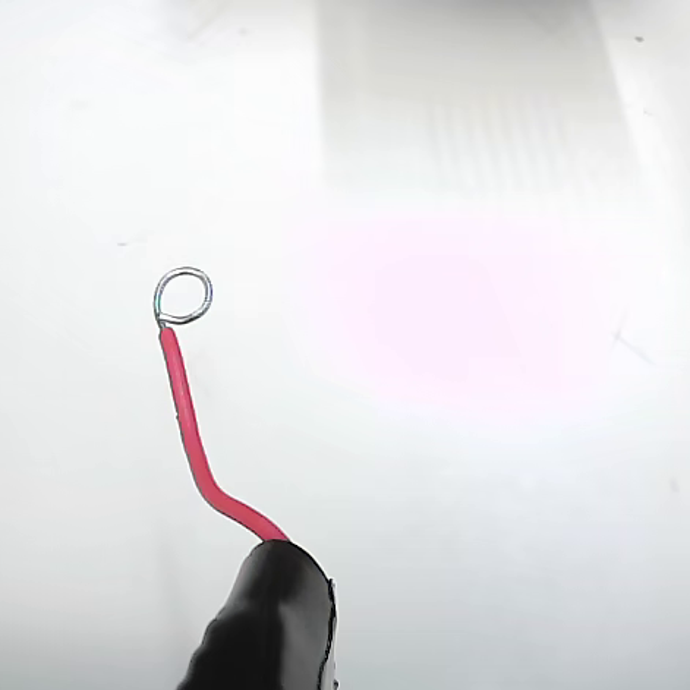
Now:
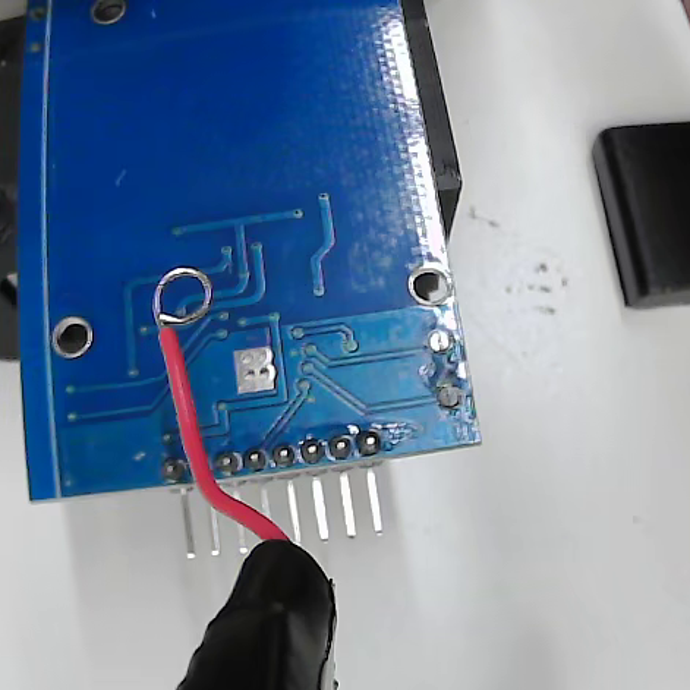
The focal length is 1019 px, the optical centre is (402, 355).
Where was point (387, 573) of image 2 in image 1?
[618, 136]
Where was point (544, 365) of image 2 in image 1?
out of view
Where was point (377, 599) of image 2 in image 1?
[609, 153]
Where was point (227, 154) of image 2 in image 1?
out of view
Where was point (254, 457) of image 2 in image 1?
out of view
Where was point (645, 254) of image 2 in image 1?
out of view
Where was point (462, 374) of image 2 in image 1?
out of view
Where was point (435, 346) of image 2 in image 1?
out of view
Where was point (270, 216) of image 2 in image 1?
out of view
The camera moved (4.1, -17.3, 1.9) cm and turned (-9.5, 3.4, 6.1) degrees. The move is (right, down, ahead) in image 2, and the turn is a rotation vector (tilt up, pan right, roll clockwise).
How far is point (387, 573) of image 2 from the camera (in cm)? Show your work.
Match in image 1: (618, 136)
Lens distortion: too large to triangulate
Depth by eye ≈ 25.5 cm
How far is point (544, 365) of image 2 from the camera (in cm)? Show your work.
Match in image 1: out of view, so can't triangulate
Depth by eye ≈ 27.1 cm
